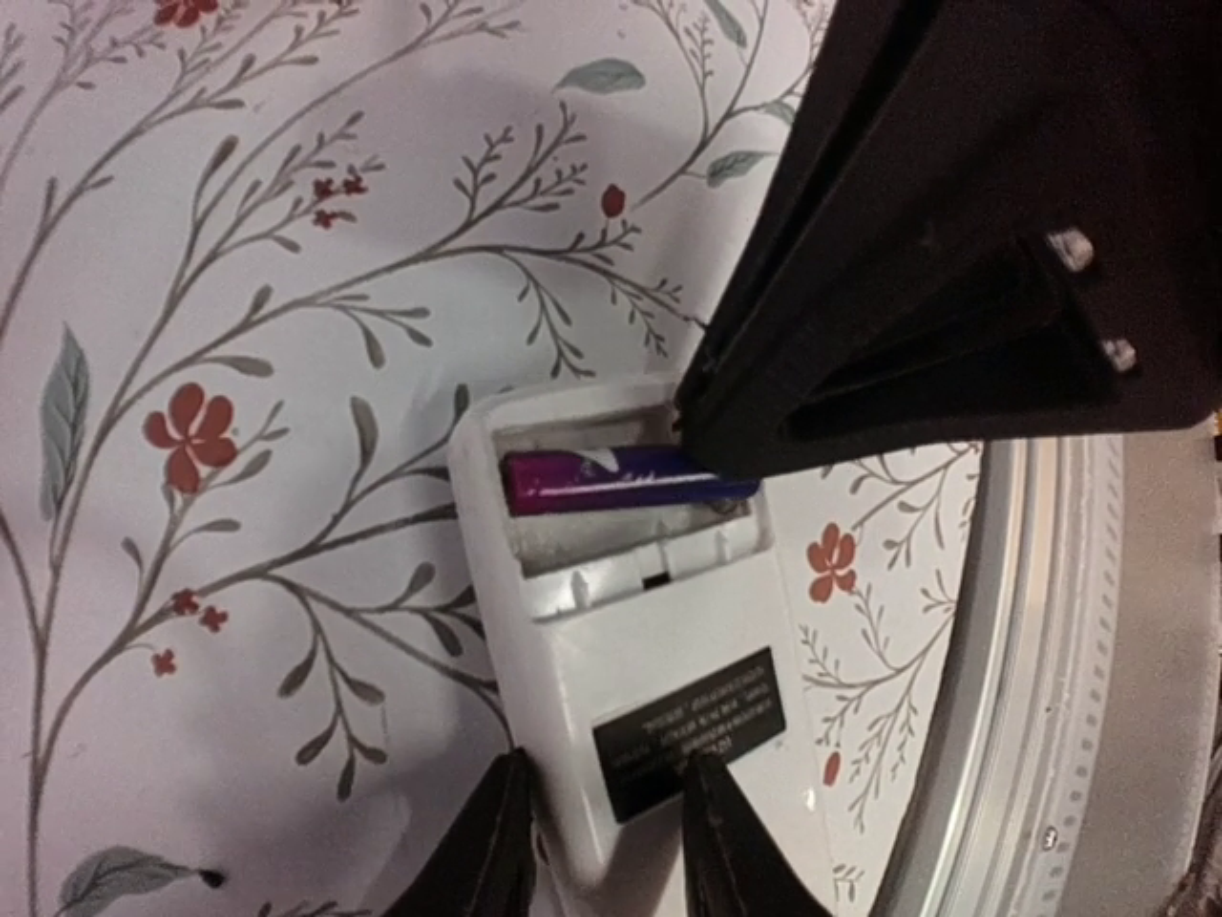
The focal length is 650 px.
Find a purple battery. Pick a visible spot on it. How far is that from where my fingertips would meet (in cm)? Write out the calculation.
Where the fingertips would meet: at (607, 778), depth ≈ 9.4 cm
Purple battery: at (625, 476), depth ≈ 10.1 cm
Ahead = object depth - fingertip depth = 10.1 - 9.4 = 0.7 cm
Right of the fingertips ≈ 0.3 cm
Down from the fingertips ≈ -4.8 cm
Total distance = sqrt(ahead^2 + right^2 + down^2) = sqrt(0.7^2 + 0.3^2 + (-4.8)^2) = 4.9 cm
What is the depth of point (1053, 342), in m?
0.075
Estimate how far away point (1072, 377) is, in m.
0.071
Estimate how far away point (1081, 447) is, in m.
0.230
